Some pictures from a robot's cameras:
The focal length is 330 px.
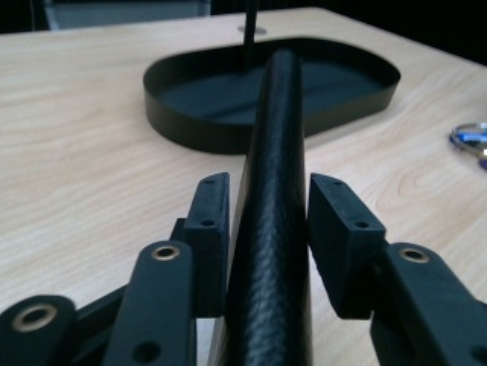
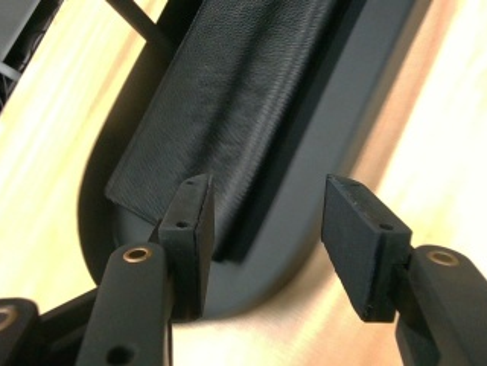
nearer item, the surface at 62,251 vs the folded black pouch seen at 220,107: the folded black pouch seen at 220,107
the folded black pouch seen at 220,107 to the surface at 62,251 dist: 6.4 inches
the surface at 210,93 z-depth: 7.6 inches
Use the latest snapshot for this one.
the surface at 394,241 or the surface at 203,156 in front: the surface at 394,241
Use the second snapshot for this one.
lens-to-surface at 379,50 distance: 6.9 inches
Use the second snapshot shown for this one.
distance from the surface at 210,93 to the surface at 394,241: 5.8 inches
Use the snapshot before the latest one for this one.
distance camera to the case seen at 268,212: 3.6 inches
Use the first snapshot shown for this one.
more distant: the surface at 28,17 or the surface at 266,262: the surface at 28,17
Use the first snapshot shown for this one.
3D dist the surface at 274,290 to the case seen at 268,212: 1.0 inches
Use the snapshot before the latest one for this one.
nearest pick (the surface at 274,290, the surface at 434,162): the surface at 274,290
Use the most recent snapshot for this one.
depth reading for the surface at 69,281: 9.1 inches
